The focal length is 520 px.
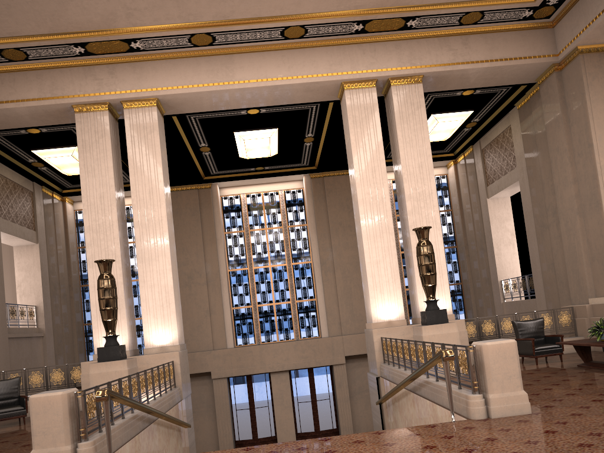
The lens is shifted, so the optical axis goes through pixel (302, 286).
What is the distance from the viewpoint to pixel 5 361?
12862 mm

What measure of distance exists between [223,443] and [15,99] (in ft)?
37.4

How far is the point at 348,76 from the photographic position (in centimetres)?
1117

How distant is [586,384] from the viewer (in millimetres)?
6999

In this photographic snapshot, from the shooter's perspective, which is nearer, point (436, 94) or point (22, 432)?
point (22, 432)

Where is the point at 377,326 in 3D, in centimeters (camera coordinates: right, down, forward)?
(160, 85, 1094)

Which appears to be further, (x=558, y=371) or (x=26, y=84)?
(x=26, y=84)

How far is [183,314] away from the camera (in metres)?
17.4

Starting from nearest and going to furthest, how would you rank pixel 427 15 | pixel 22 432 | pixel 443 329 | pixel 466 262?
1. pixel 22 432
2. pixel 443 329
3. pixel 427 15
4. pixel 466 262

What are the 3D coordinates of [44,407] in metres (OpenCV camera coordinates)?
(-2.67, 1.26, 5.40)

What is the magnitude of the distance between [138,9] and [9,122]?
4.20 m

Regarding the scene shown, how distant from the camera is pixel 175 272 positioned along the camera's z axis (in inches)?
442

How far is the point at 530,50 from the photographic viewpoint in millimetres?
11413

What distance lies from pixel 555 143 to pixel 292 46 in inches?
249

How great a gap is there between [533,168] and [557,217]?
164 centimetres

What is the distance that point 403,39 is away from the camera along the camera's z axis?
1129 cm

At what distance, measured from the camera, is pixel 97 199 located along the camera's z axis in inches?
429

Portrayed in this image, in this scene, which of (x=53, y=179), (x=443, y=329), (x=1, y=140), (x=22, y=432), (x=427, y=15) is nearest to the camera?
(x=22, y=432)

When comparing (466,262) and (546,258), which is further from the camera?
(466,262)

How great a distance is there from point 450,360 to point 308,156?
1209 cm

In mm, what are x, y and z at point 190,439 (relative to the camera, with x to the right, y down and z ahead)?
(-2311, 3179, 10799)

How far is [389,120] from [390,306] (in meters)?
4.28

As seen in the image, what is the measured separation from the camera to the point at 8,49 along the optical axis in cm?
1022
